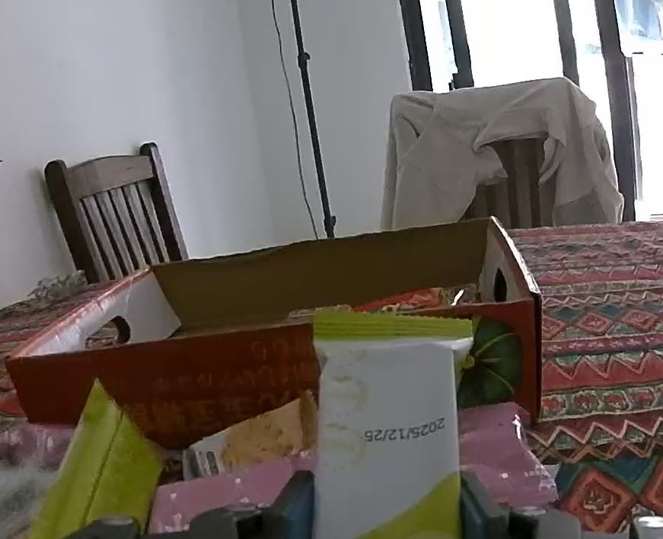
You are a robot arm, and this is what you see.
What's the distance from my viewpoint to the point at (x=342, y=428), in centimetres? 13.5 cm
What is the distance between the camera and the point at (x=75, y=387), in centimetres? 31.3 cm
Could you figure out which of the point at (x=103, y=94) and the point at (x=109, y=305) is farther away? the point at (x=103, y=94)
How much distance lies between the point at (x=342, y=428) and the point at (x=109, y=305), point to point, in centimetres? 36.8 cm
Camera distance of the point at (x=377, y=158), in centimetres? 201.3 cm
Give me the range from the camera to the point at (x=305, y=368). Report lengths in centimetres. 28.2 cm
What's the depth of the point at (x=635, y=384) in this frame, in centimetres? 29.0 cm
